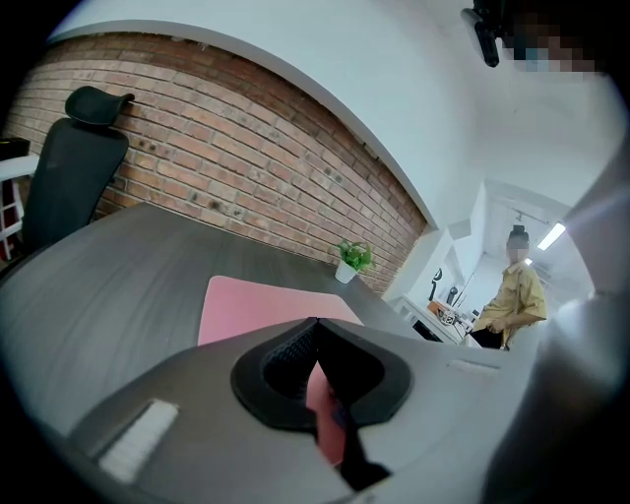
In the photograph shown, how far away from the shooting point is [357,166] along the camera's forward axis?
0.720m

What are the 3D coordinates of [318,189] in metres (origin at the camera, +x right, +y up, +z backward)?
(0.005, 0.279, -0.687)

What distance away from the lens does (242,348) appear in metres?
0.060

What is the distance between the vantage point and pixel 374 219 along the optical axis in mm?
918

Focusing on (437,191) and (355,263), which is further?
(437,191)

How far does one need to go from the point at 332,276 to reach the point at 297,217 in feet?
1.118

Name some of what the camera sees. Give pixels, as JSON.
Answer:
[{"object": "yellow shirt", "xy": [514, 295]}]

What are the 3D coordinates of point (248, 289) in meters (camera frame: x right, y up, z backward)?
(-0.172, -0.107, -0.344)

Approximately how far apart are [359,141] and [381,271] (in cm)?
98.0

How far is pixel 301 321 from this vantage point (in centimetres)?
9.8

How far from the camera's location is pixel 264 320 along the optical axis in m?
0.285

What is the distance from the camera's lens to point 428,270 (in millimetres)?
1204

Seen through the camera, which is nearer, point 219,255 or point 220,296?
point 220,296

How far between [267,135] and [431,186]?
3.455ft

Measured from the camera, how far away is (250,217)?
60.8 cm

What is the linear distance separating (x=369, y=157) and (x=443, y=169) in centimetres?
66.4

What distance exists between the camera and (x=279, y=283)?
449 millimetres
